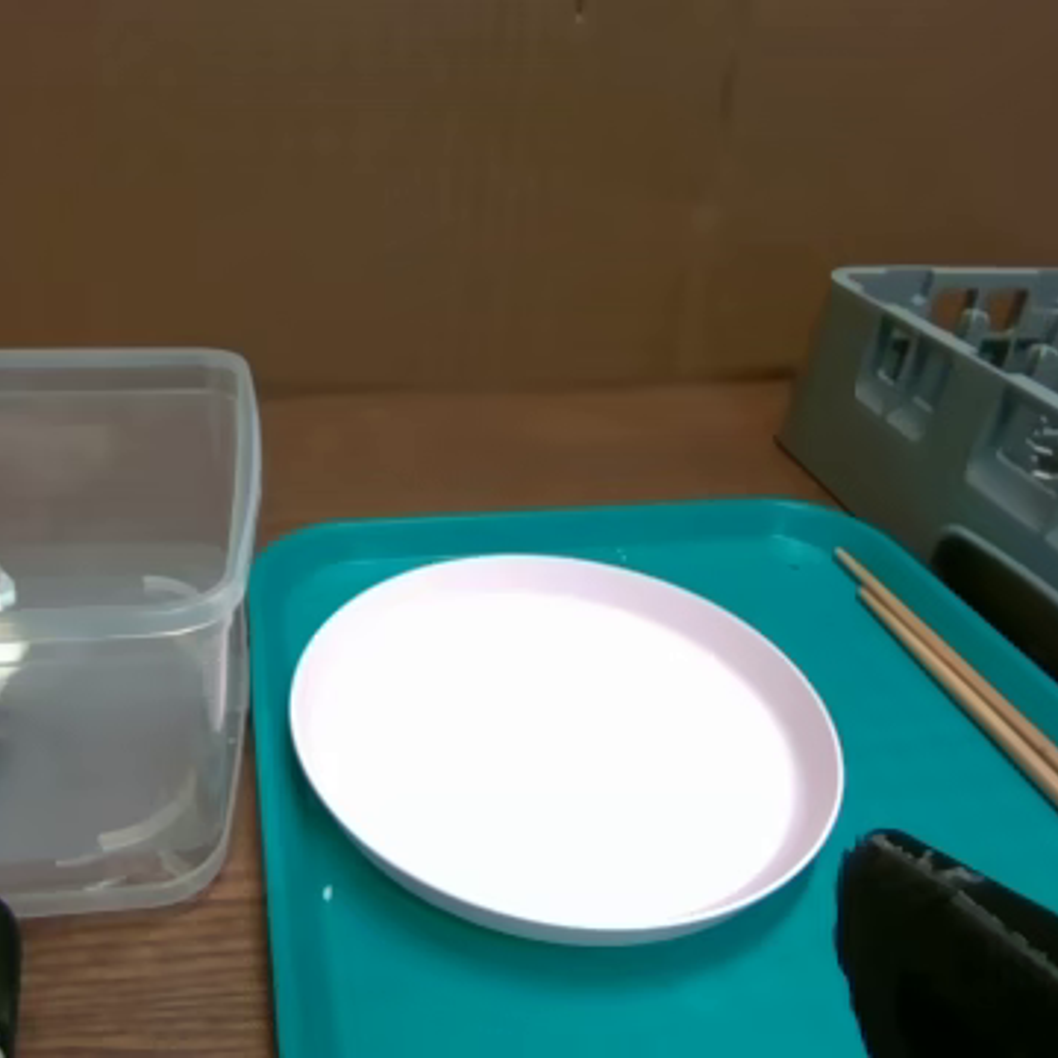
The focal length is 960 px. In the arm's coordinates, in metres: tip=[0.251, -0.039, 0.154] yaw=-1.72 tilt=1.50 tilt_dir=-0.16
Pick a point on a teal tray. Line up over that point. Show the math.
Teal tray: pixel (401, 983)
Where the gripper would land: below the picture
Gap right in the picture ≈ 0.012 m
Gap up in the picture ≈ 0.099 m
Picture right, in the arm's axes = (cos(yaw), sin(yaw)) = (cos(-1.72), sin(-1.72)) = (-0.149, -0.989)
Picture up, in the arm's axes = (-sin(yaw), cos(yaw)) = (0.989, -0.149)
Move = gap right · picture right + gap up · picture up = 0.012 · (-0.149, -0.989) + 0.099 · (0.989, -0.149) = (0.096, -0.027) m
New position = tip + move = (0.251, -0.039) + (0.096, -0.027) = (0.347, -0.066) m
Distance to move = √(0.096² + (-0.027)²) = 0.100 m
Lined up already (within 0.02 m)? 0.100 ≥ 0.02, so no
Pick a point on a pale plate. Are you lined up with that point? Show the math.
Pale plate: pixel (571, 750)
Where the gripper would land: below the picture
Gap right in the picture ≈ 0.073 m
Gap up in the picture ≈ 0.187 m
Picture right, in the arm's axes = (cos(yaw), sin(yaw)) = (cos(-1.72), sin(-1.72)) = (-0.149, -0.989)
Picture up, in the arm's axes = (-sin(yaw), cos(yaw)) = (0.989, -0.149)
Move = gap right · picture right + gap up · picture up = 0.073 · (-0.149, -0.989) + 0.187 · (0.989, -0.149) = (0.174, -0.100) m
New position = tip + move = (0.251, -0.039) + (0.174, -0.100) = (0.425, -0.139) m
Distance to move = √(0.174² + (-0.100)²) = 0.201 m
Lined up (within 0.02 m)? 0.201 ≥ 0.02, so no
